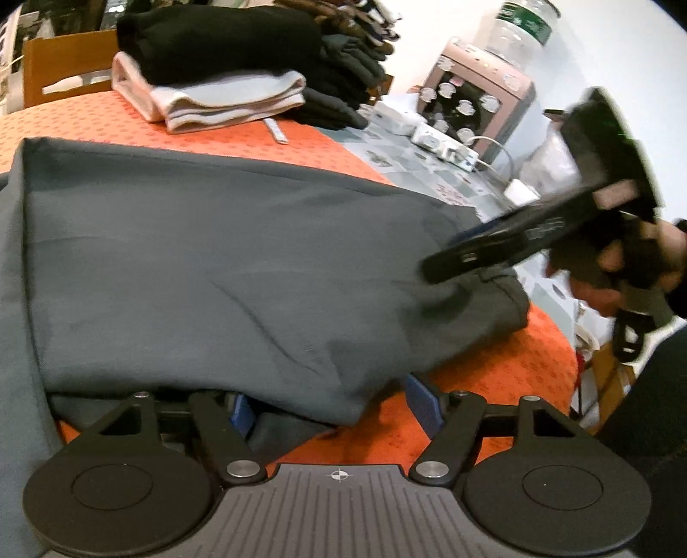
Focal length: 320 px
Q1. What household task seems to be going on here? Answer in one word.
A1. Folding

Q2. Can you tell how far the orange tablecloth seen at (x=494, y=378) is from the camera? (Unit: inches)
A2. 10.0 inches

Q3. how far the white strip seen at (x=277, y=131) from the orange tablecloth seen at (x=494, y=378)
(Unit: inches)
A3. 16.6 inches

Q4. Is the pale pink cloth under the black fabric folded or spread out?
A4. Folded

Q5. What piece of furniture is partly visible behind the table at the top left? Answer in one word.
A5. Chair

